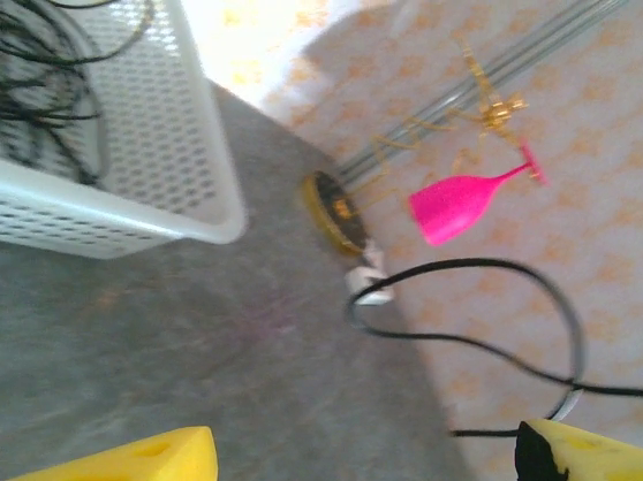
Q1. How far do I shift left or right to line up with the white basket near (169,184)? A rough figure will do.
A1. Left: 153 mm

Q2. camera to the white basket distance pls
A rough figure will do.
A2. Around 346 mm

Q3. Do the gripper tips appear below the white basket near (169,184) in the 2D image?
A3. Yes

